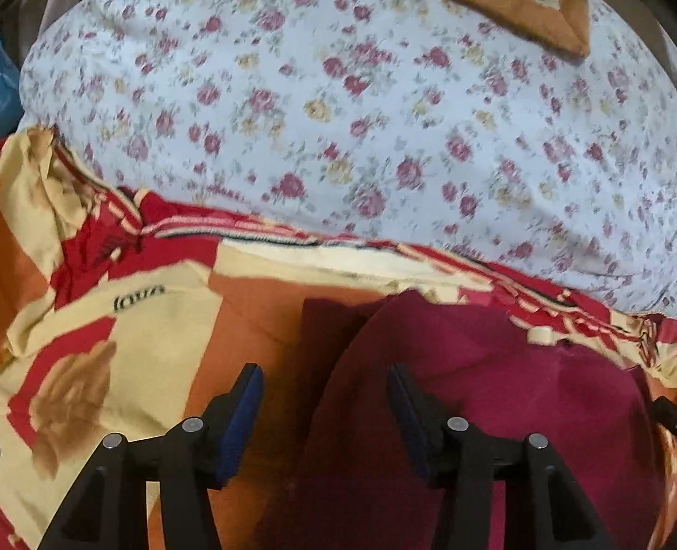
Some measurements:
- Tell me the distance from the viewpoint to the surface at (277, 218). (in centimeters) Roughly is fine. Number only.
= 28
- Tell me how far into the scene the surface at (103, 233) sits, measured from the camera. (in centimeters) Roughly is fine. Number only.
= 23
- Where in the image do you see the white floral sheet, and how far from the camera (in centimeters)?
= (372, 122), 24 centimetres
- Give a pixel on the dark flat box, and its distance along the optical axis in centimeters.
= no dark flat box visible
